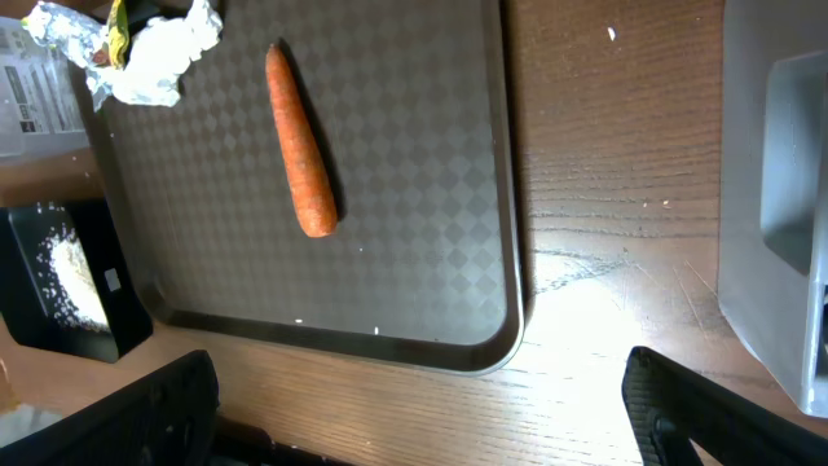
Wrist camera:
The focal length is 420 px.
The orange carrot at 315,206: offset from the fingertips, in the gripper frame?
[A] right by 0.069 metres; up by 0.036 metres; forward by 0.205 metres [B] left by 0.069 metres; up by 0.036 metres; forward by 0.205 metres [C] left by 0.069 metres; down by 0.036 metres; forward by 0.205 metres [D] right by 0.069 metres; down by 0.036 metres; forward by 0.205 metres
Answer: [C]
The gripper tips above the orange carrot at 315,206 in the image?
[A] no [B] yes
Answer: [A]
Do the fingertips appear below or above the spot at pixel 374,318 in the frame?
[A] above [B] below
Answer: [B]
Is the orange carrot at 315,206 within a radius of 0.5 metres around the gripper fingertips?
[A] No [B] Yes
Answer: [B]
